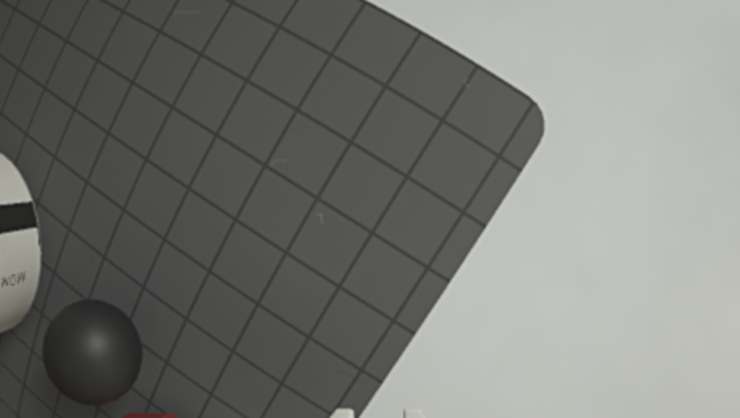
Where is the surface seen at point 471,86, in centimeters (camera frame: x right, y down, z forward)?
(3.3, -4.0, 16.3)

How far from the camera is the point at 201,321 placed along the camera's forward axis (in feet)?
0.60

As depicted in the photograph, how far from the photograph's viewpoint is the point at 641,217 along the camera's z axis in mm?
157

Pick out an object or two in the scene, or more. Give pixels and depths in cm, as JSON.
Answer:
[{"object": "ball", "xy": [91, 351], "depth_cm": 15.2}]

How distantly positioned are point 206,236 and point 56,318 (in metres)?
0.06

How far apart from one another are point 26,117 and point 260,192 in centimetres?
12.0

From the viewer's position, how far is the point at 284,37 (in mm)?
171

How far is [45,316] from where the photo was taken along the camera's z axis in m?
0.19

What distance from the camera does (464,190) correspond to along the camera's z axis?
0.17m

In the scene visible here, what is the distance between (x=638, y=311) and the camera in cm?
15.9

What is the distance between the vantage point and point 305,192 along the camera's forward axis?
0.17 meters

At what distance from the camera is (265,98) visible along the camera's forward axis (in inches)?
6.81

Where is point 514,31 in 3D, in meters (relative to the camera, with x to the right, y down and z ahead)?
(0.047, -0.060, 0.160)
